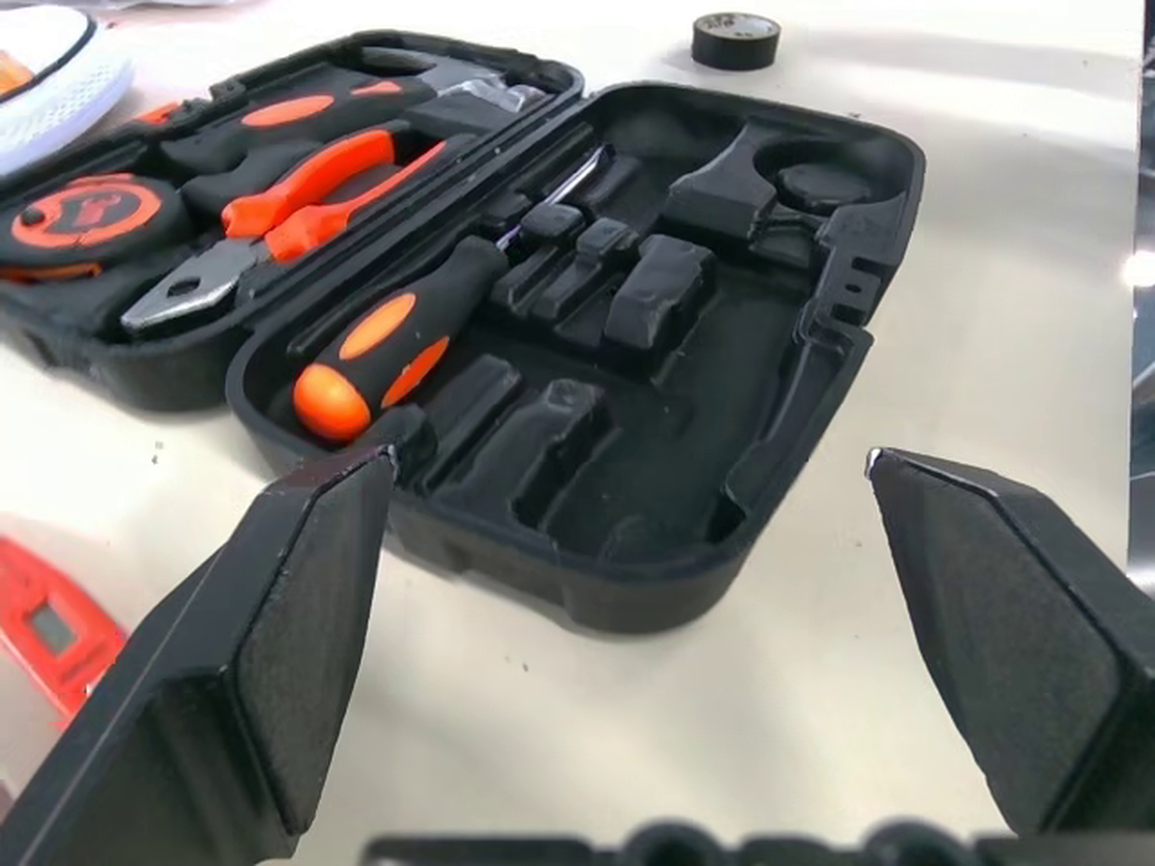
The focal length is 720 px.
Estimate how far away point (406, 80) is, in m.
0.324
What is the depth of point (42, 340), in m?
0.210
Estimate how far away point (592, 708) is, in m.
0.152
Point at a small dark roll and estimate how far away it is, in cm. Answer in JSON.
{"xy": [737, 35], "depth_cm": 39.8}
